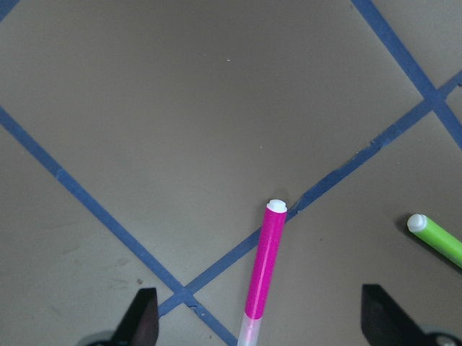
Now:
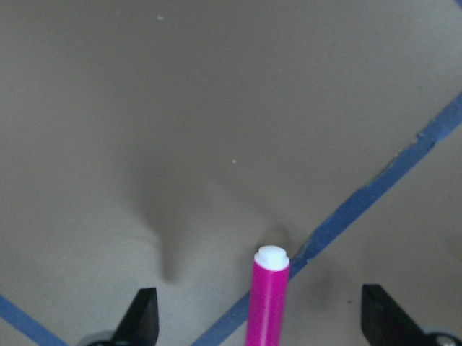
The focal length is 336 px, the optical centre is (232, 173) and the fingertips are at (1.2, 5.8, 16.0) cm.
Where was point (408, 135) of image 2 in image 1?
[365, 141]
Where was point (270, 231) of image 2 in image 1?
[277, 191]
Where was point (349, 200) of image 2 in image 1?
[327, 176]
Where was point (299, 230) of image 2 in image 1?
[295, 192]
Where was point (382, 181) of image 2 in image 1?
[347, 167]
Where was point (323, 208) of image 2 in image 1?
[311, 180]
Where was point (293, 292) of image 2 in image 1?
[287, 230]
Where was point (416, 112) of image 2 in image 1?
[371, 128]
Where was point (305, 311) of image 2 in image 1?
[293, 243]
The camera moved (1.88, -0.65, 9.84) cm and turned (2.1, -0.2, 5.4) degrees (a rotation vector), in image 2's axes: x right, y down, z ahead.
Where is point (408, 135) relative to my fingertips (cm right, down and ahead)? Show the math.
Same point in image 1: (365, 141)
Lens distortion: small
With the camera's turn undone = (365, 141) rotated by (-2.1, 0.2, -5.4) degrees = (363, 141)
Disparity in x = 363 - 408 = -45 px
Pixels from centre = 363 - 232 = 131 px
Depth = (focal length * move right - pixels from centre * move ahead) / disparity = (336 * 1.88 - 131 * 9.84) / (-45) = (631.68 - 1289.04) / (-45) = -657.36 / (-45) = 14.6 cm
Right of the camera = (x - centre x) * depth / focal length = (408 - 232) * 14.6 / 336 = 7.6 cm
Down from the camera = (y - centre y) * depth / focal length = (135 - 173) * 14.6 / 336 = -1.7 cm
From the fingertips = (right, down, depth) - fingertips = (7.6, -1.7, 14.6) - (1.2, 5.8, 16.0) = (6.4, -7.5, -1.4) cm
Between the fingers? no
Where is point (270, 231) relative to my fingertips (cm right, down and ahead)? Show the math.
Same point in image 1: (277, 191)
Lens distortion: small
With the camera's turn undone = (277, 191) rotated by (-2.1, 0.2, -5.4) degrees = (280, 199)
Disparity in y = 199 - 231 = -32 px
Pixels from centre = 199 - 173 = 26 px
Depth = (focal length * move down - pixels from centre * move ahead) / disparity = (336 * (-0.65) - 26 * 9.84) / (-32) = (-218.4 - 255.84) / (-32) = -474.24 / (-32) = 14.8 cm
Right of the camera = (x - centre x) * depth / focal length = (270 - 232) * 14.8 / 336 = 1.7 cm
Down from the camera = (y - centre y) * depth / focal length = (231 - 173) * 14.8 / 336 = 2.6 cm
From the fingertips = (right, down, depth) - fingertips = (1.7, 2.6, 14.8) - (1.2, 5.8, 16.0) = (0.5, -3.2, -1.2) cm
Between the fingers? no
